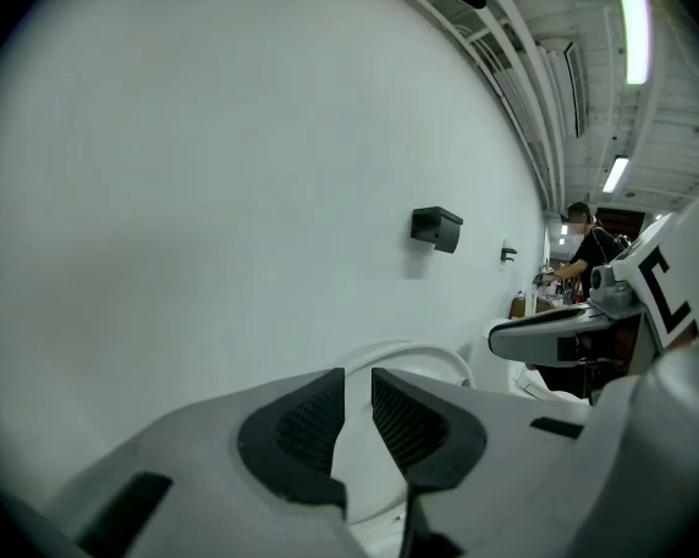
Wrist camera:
### Say the depth of the spot at pixel 376,143. [centimetres] Format: JSON
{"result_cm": 46.8}

### Give me the range from the camera to the spot at pixel 282,164. [centimetres] Format: JSON
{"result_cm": 35.9}

### Is it the case that the black box near 436,227 lies farther from the camera than the spot at pixel 474,178? Format: JSON
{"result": false}

